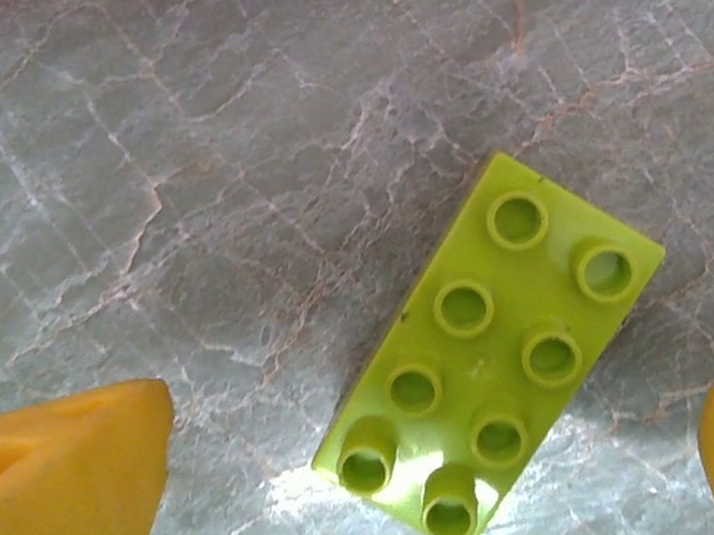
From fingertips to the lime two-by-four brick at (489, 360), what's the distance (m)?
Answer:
0.012 m
